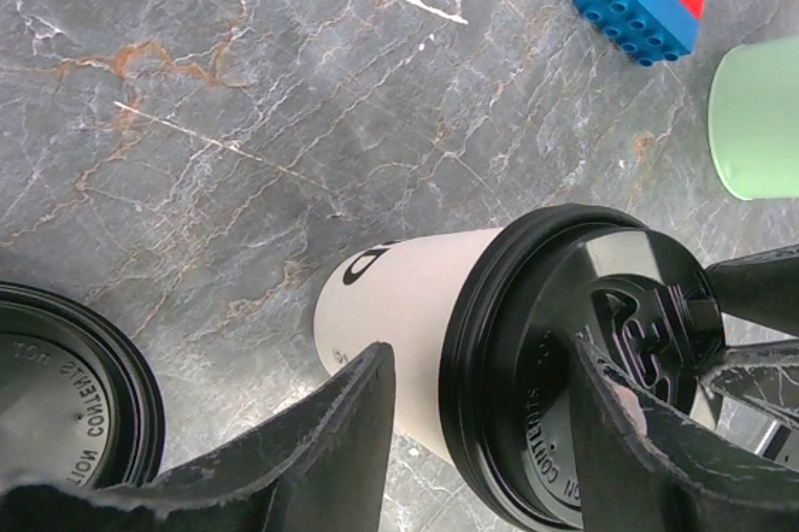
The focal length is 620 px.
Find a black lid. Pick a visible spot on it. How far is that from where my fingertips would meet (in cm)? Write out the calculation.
Where the fingertips would meet: pixel (478, 356), depth: about 14.9 cm
Black lid: pixel (583, 277), depth: about 14.8 cm
Forward = object depth - fingertip depth = 14.8 - 14.9 = -0.1 cm
Right of the fingertips: about 2.5 cm
Down from the fingertips: about -1.9 cm
Straight-line distance = sqrt(forward^2 + right^2 + down^2) = sqrt((-0.1)^2 + 2.5^2 + (-1.9)^2) = 3.1 cm
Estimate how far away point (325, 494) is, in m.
0.08
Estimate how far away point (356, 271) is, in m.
0.21
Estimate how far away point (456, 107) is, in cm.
26.6
